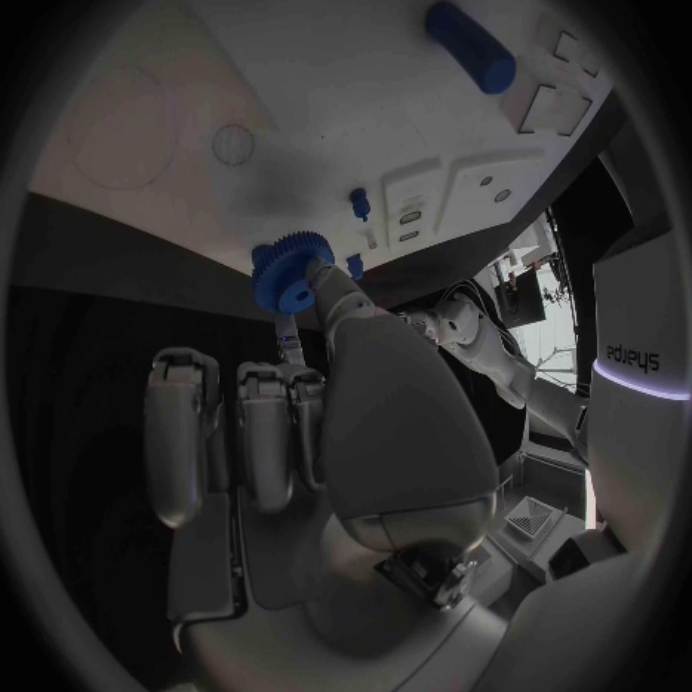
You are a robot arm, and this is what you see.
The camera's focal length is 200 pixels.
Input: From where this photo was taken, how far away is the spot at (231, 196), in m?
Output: 0.106m.
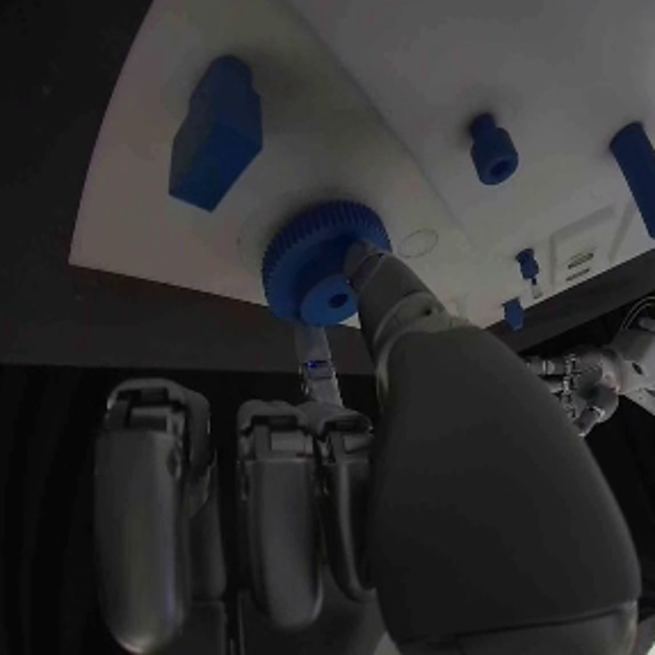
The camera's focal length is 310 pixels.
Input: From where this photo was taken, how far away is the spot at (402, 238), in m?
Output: 0.154m.
